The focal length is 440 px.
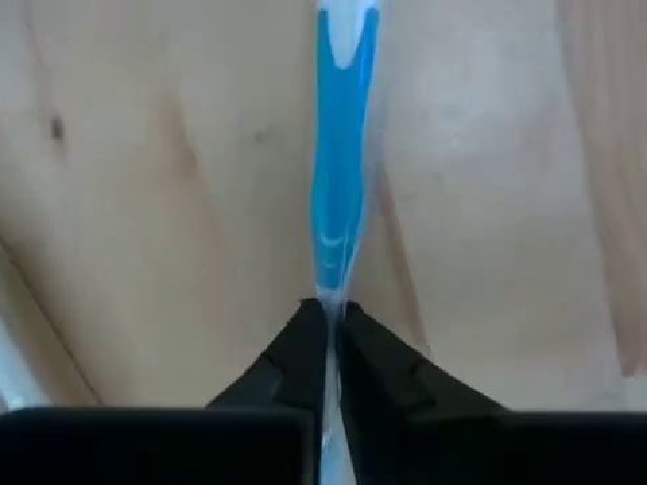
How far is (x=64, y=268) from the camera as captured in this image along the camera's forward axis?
0.343ft

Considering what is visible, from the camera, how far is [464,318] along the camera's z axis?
10.3cm

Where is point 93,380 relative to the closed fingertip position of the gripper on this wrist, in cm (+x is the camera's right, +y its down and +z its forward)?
(-6.2, 1.7, 0.0)

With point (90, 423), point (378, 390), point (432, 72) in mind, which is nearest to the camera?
point (90, 423)

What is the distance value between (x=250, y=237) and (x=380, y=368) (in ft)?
0.15

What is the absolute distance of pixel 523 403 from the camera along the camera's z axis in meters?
0.11

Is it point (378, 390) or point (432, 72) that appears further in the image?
point (432, 72)

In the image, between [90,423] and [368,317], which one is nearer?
[90,423]

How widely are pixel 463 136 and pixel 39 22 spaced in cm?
9.7

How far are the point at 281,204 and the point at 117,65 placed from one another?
0.158ft

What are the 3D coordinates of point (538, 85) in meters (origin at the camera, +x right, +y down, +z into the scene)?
(0.044, -0.032, 0.092)

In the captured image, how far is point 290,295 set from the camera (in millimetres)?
103

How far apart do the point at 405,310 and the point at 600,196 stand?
47 mm

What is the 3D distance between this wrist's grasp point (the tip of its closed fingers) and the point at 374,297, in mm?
13

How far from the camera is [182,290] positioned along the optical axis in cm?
10.4

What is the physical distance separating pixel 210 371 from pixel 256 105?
0.07 metres

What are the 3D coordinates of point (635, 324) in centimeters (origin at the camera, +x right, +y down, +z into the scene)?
(6.8, 1.8, 10.1)

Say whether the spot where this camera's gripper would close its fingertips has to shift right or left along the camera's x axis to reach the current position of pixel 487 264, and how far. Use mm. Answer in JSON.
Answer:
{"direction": "right", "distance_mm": 34}

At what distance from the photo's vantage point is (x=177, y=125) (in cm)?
9.7

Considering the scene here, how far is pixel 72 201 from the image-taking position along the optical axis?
101mm

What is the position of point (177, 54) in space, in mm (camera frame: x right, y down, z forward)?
(-32, -41, 94)

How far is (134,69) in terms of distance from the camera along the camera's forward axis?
9.5 cm

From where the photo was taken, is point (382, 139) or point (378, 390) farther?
point (382, 139)

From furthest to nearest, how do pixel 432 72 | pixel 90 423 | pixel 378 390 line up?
pixel 432 72 → pixel 378 390 → pixel 90 423

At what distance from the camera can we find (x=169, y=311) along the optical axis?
105 mm
